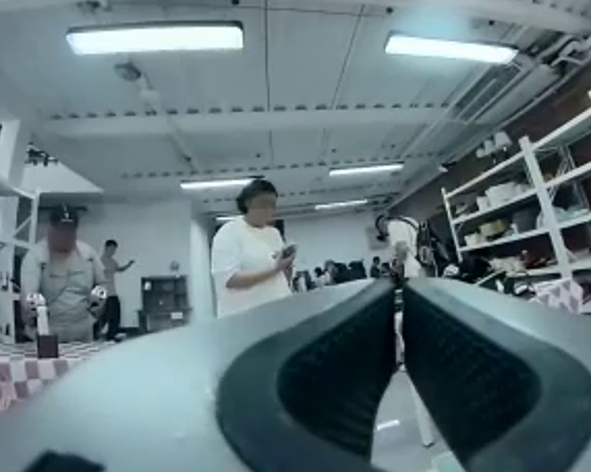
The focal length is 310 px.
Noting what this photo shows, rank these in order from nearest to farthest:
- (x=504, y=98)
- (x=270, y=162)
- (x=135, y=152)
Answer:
(x=504, y=98) < (x=135, y=152) < (x=270, y=162)

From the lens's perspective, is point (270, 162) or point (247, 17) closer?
point (247, 17)

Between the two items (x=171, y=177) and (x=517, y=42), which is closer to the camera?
(x=517, y=42)

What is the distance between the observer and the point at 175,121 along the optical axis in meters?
3.49

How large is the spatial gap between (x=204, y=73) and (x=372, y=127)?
2.43m

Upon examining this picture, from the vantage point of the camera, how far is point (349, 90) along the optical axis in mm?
3135

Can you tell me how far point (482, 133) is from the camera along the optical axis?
3.94m

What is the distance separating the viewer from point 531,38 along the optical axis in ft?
6.89

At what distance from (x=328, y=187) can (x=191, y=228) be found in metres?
2.70

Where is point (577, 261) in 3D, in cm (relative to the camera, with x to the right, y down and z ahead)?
(262.1, 47.3, 232.3)

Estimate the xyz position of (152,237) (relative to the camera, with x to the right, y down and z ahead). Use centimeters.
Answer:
(-268.2, 11.5, 616.5)

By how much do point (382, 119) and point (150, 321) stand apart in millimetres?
5489

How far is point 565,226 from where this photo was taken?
2.29 m

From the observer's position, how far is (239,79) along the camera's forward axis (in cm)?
284.6

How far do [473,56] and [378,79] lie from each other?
1205 millimetres

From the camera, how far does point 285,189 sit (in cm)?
594.6

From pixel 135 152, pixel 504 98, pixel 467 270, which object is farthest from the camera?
pixel 135 152

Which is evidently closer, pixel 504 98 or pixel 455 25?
pixel 455 25

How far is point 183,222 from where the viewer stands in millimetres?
6225

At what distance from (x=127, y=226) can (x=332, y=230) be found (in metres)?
3.96

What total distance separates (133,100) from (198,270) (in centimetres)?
380.3

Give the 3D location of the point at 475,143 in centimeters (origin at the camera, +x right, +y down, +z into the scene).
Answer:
(275.6, -131.4, 412.2)

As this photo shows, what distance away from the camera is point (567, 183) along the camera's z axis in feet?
7.80
